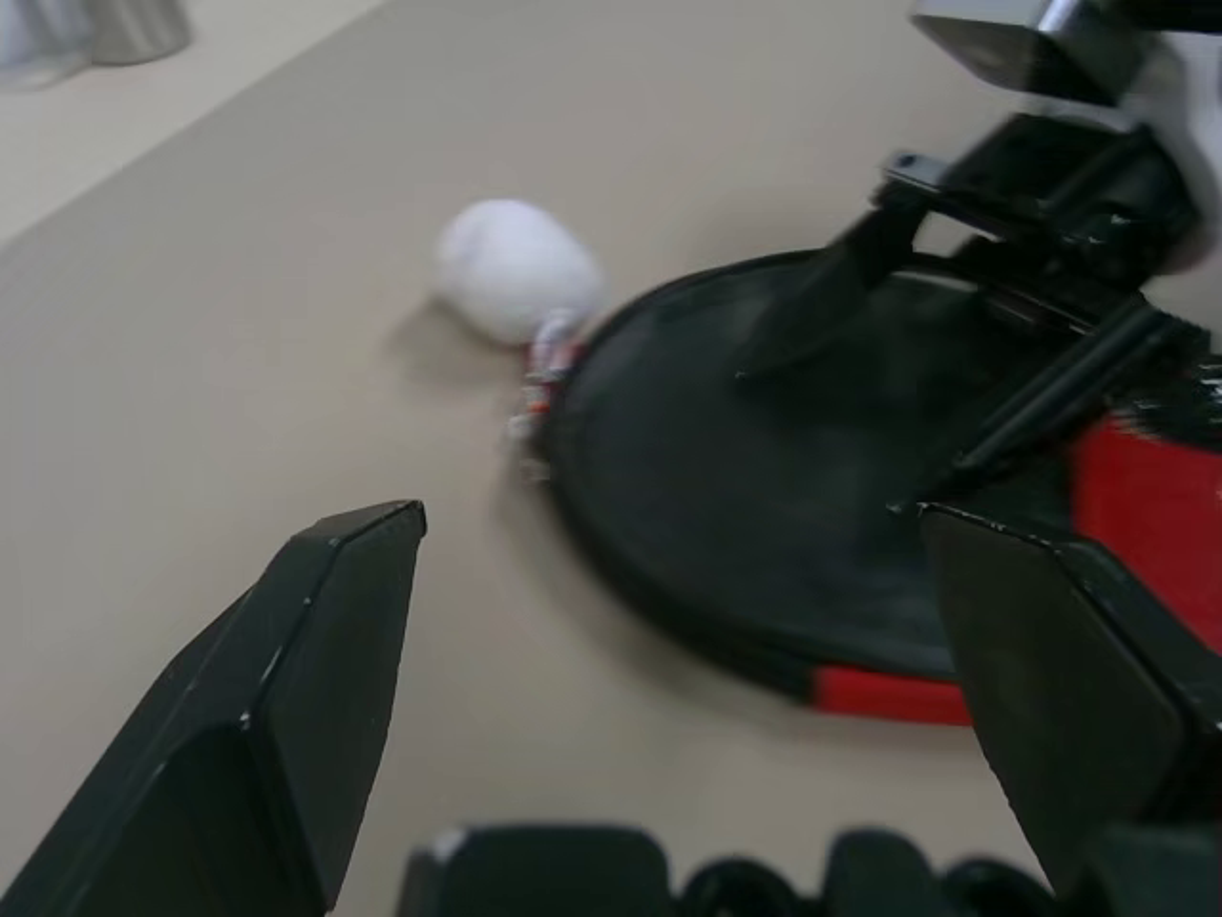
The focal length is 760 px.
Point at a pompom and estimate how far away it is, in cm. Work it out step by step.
Position in the image: (516, 272)
Edges: (458, 217), (564, 324)
Size in pixels = sqrt((564 - 458)^2 + (324 - 217)^2) = 151 px
Actual size: about 5.3 cm
Depth = focal length * actual size / size in pixels = 760 * 5.3 / 151 = 26.7 cm
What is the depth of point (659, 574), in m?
0.19
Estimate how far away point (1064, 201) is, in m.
0.18
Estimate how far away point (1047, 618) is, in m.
0.07
